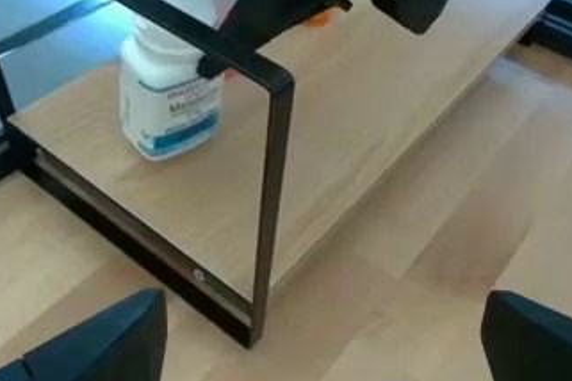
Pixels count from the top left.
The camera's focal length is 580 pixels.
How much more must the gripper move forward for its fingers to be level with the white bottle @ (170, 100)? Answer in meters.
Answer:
Still 0.213 meters.
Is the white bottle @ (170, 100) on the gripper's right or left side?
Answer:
Going by the photo, left.
